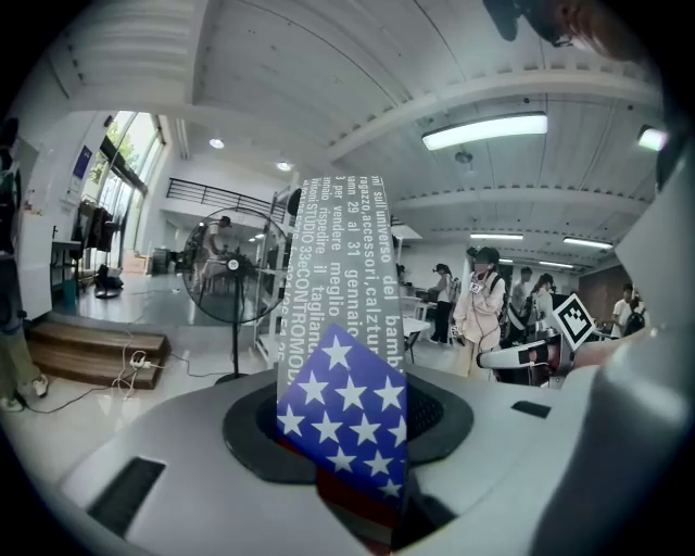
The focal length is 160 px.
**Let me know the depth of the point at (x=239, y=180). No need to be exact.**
19ft, roughly.

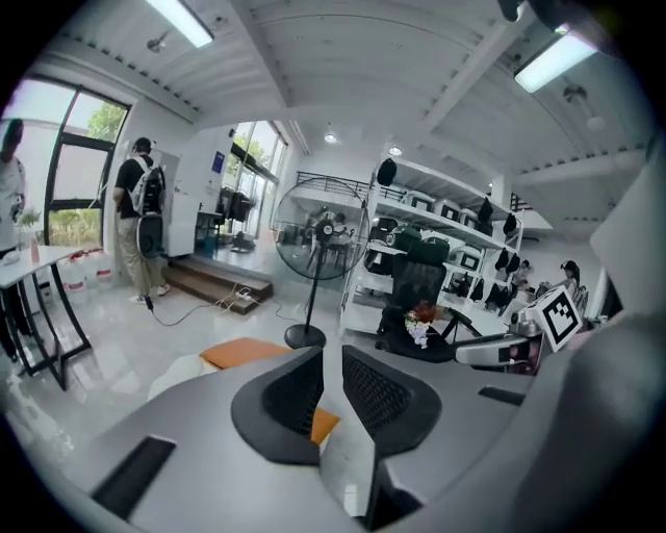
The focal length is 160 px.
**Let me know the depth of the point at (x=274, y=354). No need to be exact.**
3ft, roughly.

